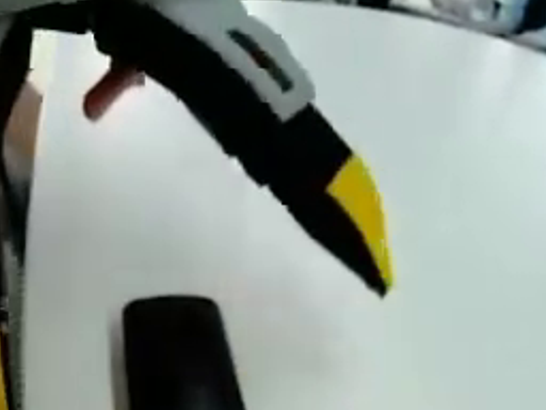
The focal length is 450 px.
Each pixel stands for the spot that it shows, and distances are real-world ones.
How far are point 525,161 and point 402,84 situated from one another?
14.1cm

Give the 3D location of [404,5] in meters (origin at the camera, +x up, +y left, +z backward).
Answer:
(1.384, -0.878, -2.741)

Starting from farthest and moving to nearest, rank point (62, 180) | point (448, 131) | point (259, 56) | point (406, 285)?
point (448, 131)
point (62, 180)
point (406, 285)
point (259, 56)

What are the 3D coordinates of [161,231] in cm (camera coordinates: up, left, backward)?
(-1.2, 5.2, -20.8)

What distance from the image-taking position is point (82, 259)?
18.8 centimetres

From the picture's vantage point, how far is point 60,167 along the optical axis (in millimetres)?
248

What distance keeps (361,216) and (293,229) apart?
0.080 meters

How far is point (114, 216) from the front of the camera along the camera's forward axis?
0.214 m

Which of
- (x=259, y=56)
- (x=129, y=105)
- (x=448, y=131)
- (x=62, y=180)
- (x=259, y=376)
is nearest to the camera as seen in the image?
(x=259, y=56)

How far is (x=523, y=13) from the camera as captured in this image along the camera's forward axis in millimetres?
2037

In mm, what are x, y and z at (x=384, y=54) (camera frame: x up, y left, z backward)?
(187, -134, -513)

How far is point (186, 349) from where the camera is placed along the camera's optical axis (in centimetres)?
13.8

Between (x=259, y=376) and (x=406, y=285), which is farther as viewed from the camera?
(x=406, y=285)

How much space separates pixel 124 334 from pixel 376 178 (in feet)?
0.591

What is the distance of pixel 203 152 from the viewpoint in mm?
270

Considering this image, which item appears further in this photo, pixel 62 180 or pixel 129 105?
pixel 129 105

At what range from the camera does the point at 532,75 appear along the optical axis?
65.5cm

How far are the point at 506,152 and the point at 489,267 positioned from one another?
0.173 meters

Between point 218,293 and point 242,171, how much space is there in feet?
0.307

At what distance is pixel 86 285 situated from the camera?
0.578ft

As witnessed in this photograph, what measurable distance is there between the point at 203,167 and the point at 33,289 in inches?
4.69

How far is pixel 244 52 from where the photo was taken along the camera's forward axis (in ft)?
0.413

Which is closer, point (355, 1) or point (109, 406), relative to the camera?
point (109, 406)
